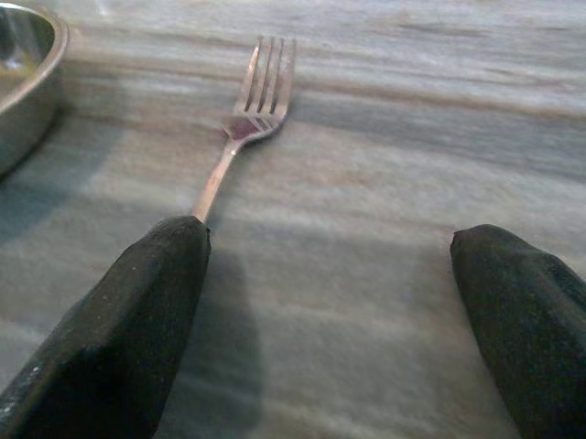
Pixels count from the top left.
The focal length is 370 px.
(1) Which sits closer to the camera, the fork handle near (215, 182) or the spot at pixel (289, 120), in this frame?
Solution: Comparing the fork handle near (215, 182) with the spot at pixel (289, 120), the nearer to the camera is the fork handle near (215, 182).
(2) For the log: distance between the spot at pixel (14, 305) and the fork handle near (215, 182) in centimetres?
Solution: The fork handle near (215, 182) lies at a distance from the spot at pixel (14, 305) of about 6.7 cm.
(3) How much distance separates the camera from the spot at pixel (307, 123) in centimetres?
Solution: Along the camera's viewing axis, the spot at pixel (307, 123) is 14.9 cm out.
